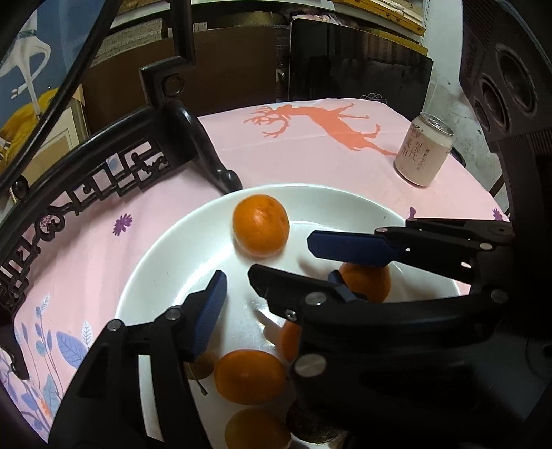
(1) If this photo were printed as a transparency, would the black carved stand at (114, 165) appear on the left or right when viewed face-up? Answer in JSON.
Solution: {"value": "left"}
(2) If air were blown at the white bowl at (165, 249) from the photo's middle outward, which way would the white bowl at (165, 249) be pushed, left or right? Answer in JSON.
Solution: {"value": "left"}
